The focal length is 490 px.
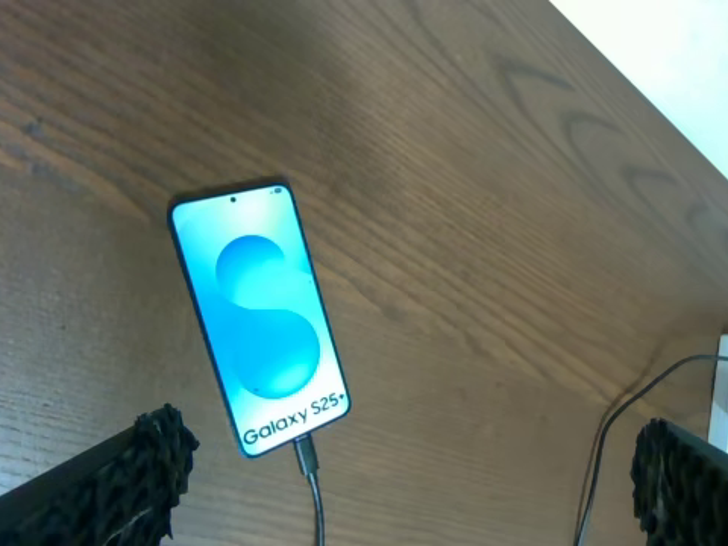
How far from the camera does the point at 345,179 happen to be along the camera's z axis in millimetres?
351

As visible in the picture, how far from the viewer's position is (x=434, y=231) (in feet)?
1.262

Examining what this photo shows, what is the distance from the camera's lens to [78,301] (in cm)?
27.3

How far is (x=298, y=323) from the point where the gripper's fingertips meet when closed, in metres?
0.228

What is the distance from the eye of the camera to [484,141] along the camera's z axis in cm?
41.6

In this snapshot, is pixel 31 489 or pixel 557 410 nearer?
pixel 31 489

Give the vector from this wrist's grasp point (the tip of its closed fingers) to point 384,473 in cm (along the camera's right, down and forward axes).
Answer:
(0.7, 11.0, 25.6)

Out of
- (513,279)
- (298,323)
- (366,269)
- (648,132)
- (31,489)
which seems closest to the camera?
(31,489)

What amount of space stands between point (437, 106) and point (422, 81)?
0.076 ft

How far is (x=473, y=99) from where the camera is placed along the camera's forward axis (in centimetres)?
41.3

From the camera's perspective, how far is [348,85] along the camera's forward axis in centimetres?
35.6

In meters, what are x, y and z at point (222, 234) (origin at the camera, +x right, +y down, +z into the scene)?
(-0.083, -0.023, 0.300)

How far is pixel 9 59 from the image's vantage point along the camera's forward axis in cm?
26.6

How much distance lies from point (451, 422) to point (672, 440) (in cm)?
31.0

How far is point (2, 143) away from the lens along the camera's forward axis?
0.860ft

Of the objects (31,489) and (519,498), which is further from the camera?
(519,498)

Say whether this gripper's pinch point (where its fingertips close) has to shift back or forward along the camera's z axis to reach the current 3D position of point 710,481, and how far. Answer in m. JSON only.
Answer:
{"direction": "back", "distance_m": 0.022}

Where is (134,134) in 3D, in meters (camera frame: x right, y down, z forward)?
(-0.128, -0.078, 0.290)

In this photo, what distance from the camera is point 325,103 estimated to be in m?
0.347

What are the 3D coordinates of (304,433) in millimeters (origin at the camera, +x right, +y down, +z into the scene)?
(-37, 101, 317)

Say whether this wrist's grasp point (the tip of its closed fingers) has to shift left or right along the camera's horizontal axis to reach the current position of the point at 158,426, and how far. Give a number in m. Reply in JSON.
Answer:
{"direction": "left", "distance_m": 0.047}

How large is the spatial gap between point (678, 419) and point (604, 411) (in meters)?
0.143

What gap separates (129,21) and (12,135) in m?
0.090

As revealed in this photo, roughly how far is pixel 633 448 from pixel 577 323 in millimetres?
159

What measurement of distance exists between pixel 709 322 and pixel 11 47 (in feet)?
2.347

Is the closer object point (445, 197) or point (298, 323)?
point (298, 323)

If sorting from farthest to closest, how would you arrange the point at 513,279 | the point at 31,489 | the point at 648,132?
the point at 648,132
the point at 513,279
the point at 31,489
